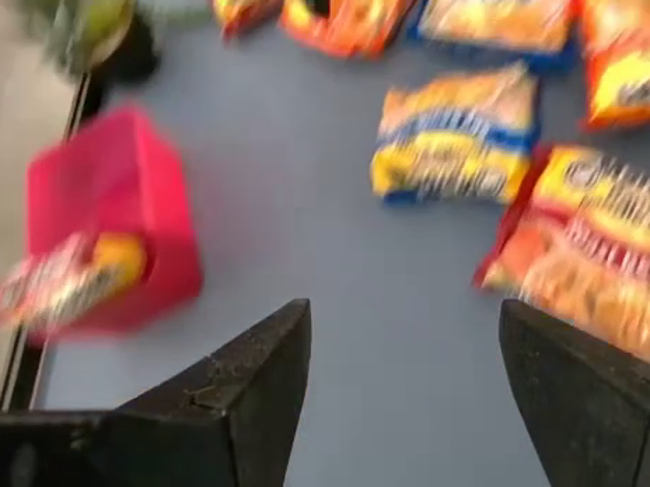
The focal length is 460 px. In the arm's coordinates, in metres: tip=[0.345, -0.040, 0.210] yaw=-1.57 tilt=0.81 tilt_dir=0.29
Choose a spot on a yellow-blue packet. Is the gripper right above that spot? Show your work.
Yellow-blue packet: at (503, 23)
Where the gripper would land: (478, 394)
Error right in the picture ~ 0.051 m
Error up in the picture ~ 0.270 m
Picture right, in the arm's axes = (cos(yaw), sin(yaw)) = (cos(-1.57), sin(-1.57)) = (0.001, -1.000)
Picture up, in the arm's axes = (-sin(yaw), cos(yaw)) = (1.000, 0.001)
Move = error right * picture right + error up * picture up = 0.051 * (0.001, -1.000) + 0.270 * (1.000, 0.001) = (0.270, -0.051) m
Target = tip + move = (0.345, -0.040) + (0.270, -0.051) = (0.615, -0.091) m
Length of the move = sqrt(0.270**2 + (-0.051)**2) = 0.275 m
Lined up (within 0.02 m)? 0.275 >= 0.02, so no
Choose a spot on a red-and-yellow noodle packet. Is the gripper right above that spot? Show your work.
Red-and-yellow noodle packet: at (63, 281)
Where the gripper would land: (478, 394)
Error right in the picture ~ -0.267 m
Error up in the picture ~ 0.074 m
Picture right, in the arm's axes = (cos(yaw), sin(yaw)) = (cos(-1.57), sin(-1.57)) = (0.001, -1.000)
Picture up, in the arm's axes = (-sin(yaw), cos(yaw)) = (1.000, 0.001)
Move = error right * picture right + error up * picture up = -0.267 * (0.001, -1.000) + 0.074 * (1.000, 0.001) = (0.074, 0.267) m
Target = tip + move = (0.345, -0.040) + (0.074, 0.267) = (0.419, 0.227) m
Length of the move = sqrt(0.074**2 + 0.267**2) = 0.277 m
Lined up (within 0.02 m)? 0.277 >= 0.02, so no
